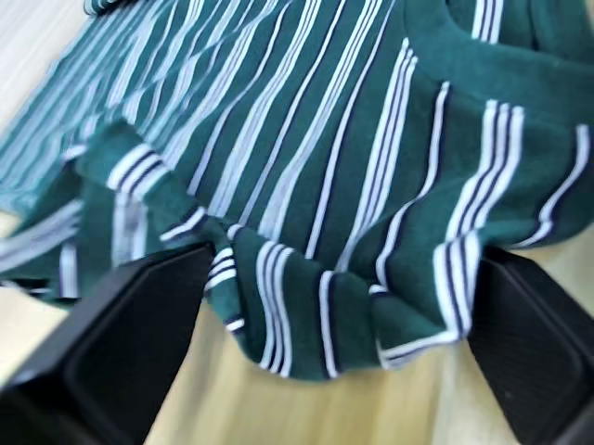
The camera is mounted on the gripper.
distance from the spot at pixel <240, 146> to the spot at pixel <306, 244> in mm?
Just about 73mm.

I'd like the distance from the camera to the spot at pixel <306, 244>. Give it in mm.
Roughly 106mm from the viewpoint.

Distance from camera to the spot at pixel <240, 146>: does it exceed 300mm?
No

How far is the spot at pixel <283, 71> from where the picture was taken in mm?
Looks like 160mm.

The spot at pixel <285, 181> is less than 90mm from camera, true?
No

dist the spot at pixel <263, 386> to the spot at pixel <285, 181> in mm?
That's roughly 85mm.

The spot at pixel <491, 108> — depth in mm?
Depth: 104mm.

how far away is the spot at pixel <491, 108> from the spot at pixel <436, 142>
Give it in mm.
Close to 24mm.

